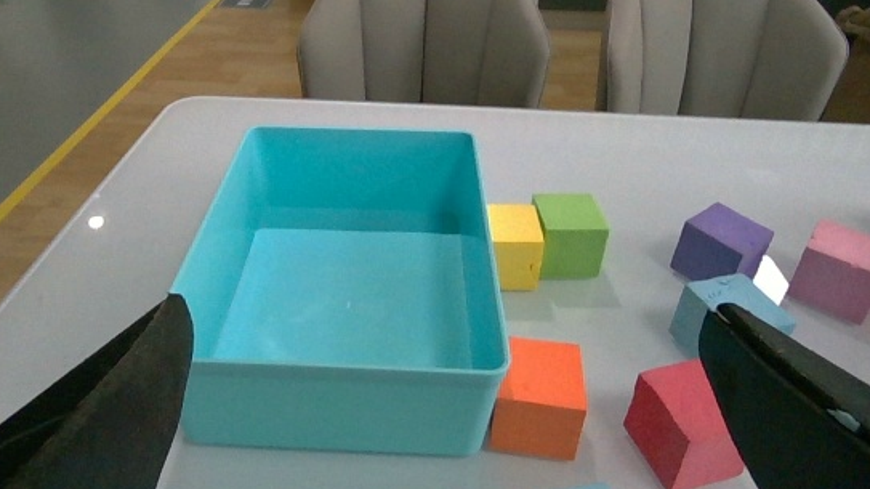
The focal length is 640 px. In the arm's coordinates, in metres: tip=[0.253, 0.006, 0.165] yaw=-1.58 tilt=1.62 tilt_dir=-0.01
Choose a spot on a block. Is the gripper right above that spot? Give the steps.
Block: pixel (675, 422)
Where the gripper would land: below the picture
Gap right in the picture ≈ 0.188 m
Gap up in the picture ≈ 0.216 m
Picture right, in the arm's axes = (cos(yaw), sin(yaw)) = (cos(-1.58), sin(-1.58)) = (-0.009, -1.000)
Picture up, in the arm's axes = (-sin(yaw), cos(yaw)) = (1.000, -0.009)
Move = gap right × picture right + gap up × picture up = 0.188 × (-0.009, -1.000) + 0.216 × (1.000, -0.009) = (0.214, -0.190) m
Target = tip + move = (0.253, 0.006) + (0.214, -0.190) = (0.467, -0.184) m
Length of the move = √(0.214² + (-0.190)²) = 0.286 m
Lined up (within 0.02 m)? 0.286 ≥ 0.02, so no
